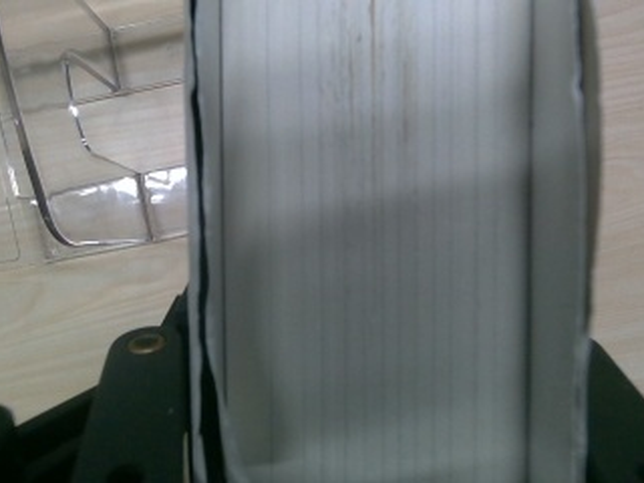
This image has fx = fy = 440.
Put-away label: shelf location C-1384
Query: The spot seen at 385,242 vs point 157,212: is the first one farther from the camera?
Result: No
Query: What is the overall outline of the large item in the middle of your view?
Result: A long rectangle
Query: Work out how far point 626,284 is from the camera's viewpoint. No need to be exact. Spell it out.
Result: Twelve inches
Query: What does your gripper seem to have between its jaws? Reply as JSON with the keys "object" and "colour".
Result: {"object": "box-like item with fine lengthwise lines", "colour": "grey"}
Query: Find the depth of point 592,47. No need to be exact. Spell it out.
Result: Twelve inches
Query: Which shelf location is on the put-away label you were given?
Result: C-1384
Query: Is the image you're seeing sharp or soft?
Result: It is rather soft and slightly blurry.
